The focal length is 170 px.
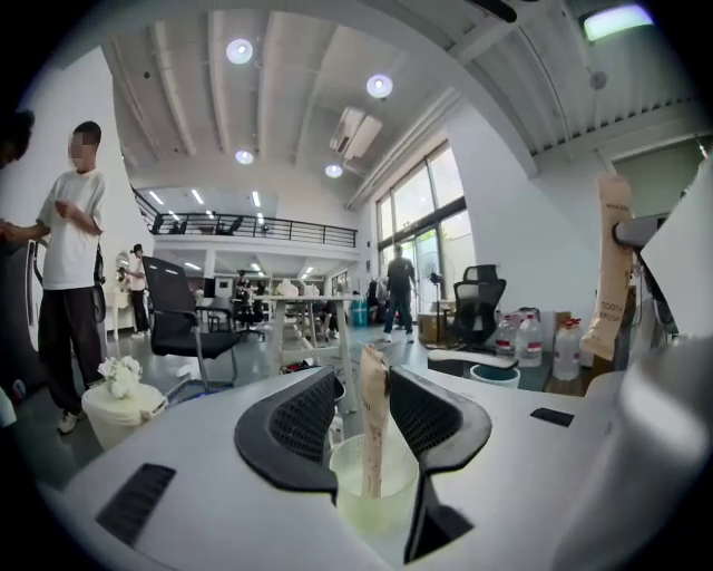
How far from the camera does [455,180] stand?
2.96 meters

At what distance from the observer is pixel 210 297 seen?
284.6 cm

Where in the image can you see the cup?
(377, 501)

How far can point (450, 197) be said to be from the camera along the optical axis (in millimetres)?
3112

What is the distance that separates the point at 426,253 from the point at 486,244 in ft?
5.07

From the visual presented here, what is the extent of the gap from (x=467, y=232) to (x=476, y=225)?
0.43m

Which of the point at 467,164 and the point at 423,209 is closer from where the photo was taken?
the point at 467,164

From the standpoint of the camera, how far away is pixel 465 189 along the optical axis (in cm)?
250.9

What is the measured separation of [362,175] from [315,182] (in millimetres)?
1867

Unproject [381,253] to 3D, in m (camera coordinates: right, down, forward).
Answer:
(0.674, -0.989, 5.319)

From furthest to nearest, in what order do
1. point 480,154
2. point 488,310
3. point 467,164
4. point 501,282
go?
point 467,164, point 480,154, point 488,310, point 501,282

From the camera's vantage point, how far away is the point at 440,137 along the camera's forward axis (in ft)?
9.53

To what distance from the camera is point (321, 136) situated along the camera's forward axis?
4.13 meters

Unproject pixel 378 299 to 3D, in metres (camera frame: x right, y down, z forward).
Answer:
(0.493, 0.414, 4.651)

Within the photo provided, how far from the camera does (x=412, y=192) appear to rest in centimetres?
412.8

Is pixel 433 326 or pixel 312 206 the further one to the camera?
pixel 312 206

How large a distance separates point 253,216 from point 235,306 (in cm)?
346.7

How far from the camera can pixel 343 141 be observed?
331.9 cm
